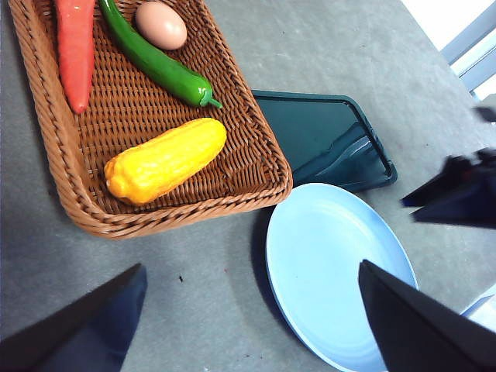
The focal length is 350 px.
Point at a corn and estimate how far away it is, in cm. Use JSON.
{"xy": [165, 160], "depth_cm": 27.7}
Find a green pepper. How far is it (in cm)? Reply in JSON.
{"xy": [156, 62], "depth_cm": 36.1}
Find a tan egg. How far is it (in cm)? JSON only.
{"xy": [160, 24], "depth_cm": 38.1}
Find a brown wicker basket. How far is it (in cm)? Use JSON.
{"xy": [46, 125], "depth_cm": 23.9}
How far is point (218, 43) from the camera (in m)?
0.389
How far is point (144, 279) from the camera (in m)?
0.123
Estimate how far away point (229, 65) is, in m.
0.377
